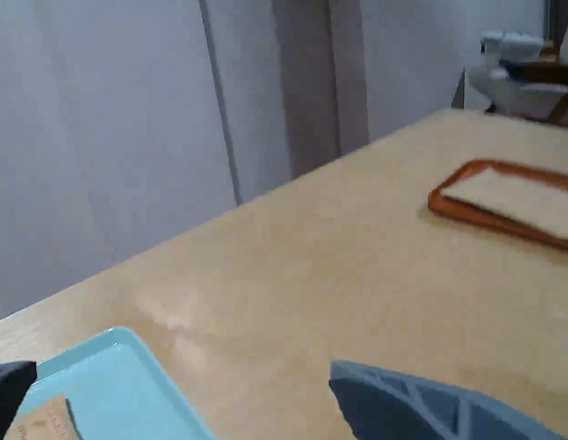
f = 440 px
Tell me the distance from the viewpoint to the spot at pixel (492, 85).
2.35 m
Which is closest to the camera between the spot at pixel (48, 217) and the spot at pixel (505, 198)?
The spot at pixel (505, 198)
What distance is the spot at pixel (235, 120) from the camera at?
1.90 m
What is the distance between the camera and the spot at pixel (444, 7)?
2.39 m
Is the spot at pixel (237, 238) less than 1 m out from the lens? (yes/no)
Yes
Where along the depth axis is the spot at pixel (352, 28), counting from the camera?
2.04 m
